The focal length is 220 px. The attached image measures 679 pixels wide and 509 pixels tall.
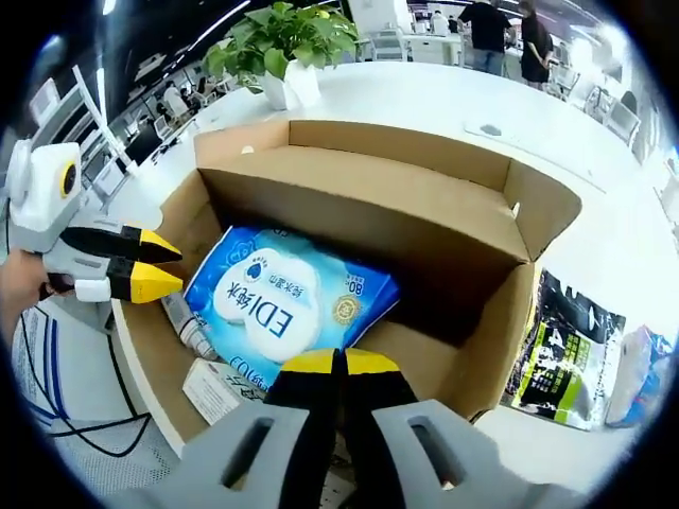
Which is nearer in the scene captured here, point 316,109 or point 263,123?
point 263,123

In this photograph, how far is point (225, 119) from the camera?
25.15 inches

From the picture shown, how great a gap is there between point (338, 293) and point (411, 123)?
0.316 meters

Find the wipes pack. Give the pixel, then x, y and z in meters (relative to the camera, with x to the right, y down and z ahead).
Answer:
(279, 300), at (-0.040, 0.033, 0.143)

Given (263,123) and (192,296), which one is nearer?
(192,296)

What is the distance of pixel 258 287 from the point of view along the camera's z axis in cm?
15.5

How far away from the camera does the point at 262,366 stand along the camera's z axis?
0.122 meters

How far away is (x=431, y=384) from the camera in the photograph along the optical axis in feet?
0.407

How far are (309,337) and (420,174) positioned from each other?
0.161m

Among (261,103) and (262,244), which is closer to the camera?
(262,244)

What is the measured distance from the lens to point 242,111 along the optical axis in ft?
2.034

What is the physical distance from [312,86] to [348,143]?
14.29 inches

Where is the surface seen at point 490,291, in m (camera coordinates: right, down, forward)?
(0.078, 0.021, 0.095)

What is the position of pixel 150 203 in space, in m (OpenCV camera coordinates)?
(-0.511, -0.128, 0.432)

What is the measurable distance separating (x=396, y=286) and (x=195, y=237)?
0.226m

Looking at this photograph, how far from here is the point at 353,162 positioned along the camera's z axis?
7.80 inches

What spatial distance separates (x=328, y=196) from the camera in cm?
12.3

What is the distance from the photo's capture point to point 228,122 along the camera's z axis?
1.937ft

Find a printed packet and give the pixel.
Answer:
(566, 346)
